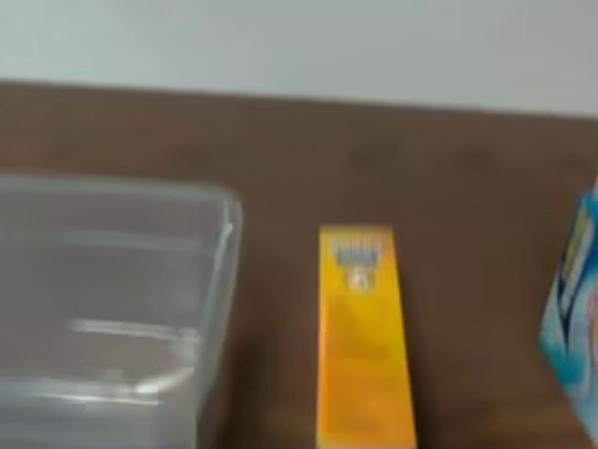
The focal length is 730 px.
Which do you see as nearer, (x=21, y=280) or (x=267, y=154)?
(x=21, y=280)

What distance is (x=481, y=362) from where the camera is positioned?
0.418 meters

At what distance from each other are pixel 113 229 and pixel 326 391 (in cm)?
13.6

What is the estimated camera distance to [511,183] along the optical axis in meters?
0.551

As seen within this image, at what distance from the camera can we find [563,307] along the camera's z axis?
15.69 inches

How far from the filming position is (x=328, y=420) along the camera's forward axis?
31.5 cm

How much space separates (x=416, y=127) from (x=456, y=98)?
4.7 centimetres

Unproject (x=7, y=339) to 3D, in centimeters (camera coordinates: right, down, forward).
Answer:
(-16.5, 6.5, 41.2)

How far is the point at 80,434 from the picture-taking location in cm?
28.6

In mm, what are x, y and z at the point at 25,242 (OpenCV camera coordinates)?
(-145, 9, 384)

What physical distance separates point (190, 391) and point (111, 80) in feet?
1.419

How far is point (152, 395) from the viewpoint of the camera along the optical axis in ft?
0.897

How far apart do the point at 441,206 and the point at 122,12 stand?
0.309 metres

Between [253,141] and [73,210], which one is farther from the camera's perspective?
[253,141]

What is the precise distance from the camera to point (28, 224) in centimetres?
37.7

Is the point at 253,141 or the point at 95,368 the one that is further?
the point at 253,141

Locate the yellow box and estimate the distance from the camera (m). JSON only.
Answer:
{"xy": [366, 364], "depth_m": 0.338}

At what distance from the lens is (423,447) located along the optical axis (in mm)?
373
